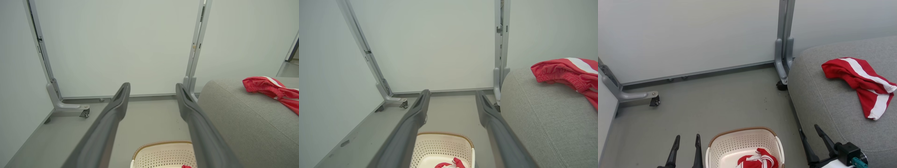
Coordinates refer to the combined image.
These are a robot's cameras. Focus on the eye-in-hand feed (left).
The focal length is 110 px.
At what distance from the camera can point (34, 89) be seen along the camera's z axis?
1.832 ft

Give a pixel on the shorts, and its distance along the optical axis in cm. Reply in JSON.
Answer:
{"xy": [273, 89], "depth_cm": 42.3}

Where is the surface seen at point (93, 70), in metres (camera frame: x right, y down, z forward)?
(-0.387, -0.068, 0.779)

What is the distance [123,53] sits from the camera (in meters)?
0.765

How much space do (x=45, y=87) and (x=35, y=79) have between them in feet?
0.282

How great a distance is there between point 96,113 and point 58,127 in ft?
0.749

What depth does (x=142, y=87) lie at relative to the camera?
903mm

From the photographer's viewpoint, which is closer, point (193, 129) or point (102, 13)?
point (193, 129)

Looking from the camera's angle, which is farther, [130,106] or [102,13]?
[130,106]

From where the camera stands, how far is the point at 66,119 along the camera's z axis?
2.437 feet

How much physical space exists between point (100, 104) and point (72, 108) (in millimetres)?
201

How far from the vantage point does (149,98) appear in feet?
3.294

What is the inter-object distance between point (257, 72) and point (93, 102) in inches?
58.29

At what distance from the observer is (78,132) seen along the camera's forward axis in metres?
0.666

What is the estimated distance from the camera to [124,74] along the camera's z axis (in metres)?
0.830

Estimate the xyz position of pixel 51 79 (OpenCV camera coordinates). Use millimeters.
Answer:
(-655, -9, 744)

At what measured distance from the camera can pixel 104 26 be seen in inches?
26.61

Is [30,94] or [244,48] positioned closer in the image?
[30,94]
